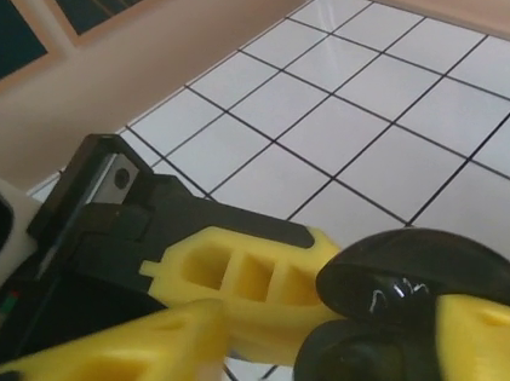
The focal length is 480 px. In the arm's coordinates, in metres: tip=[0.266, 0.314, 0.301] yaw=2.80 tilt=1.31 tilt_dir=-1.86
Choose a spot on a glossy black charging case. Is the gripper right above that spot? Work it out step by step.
Glossy black charging case: at (422, 281)
Where the gripper would land: (338, 334)
Offset right in the image ≈ 0.018 m
Offset up in the image ≈ 0.003 m
Image right, in the arm's axes = (cos(yaw), sin(yaw)) = (cos(2.80), sin(2.80)) = (-0.942, 0.335)
Image up, in the arm's axes = (-sin(yaw), cos(yaw)) = (-0.335, -0.942)
Move = offset right × image right + offset up × image up = 0.018 × (-0.942, 0.335) + 0.003 × (-0.335, -0.942) = (-0.018, 0.003) m
New position = tip + move = (0.266, 0.314) + (-0.018, 0.003) = (0.248, 0.317) m
Length of the move = √((-0.018)² + 0.003²) = 0.018 m
Lined up (within 0.02 m)? 0.018 < 0.02, so yes
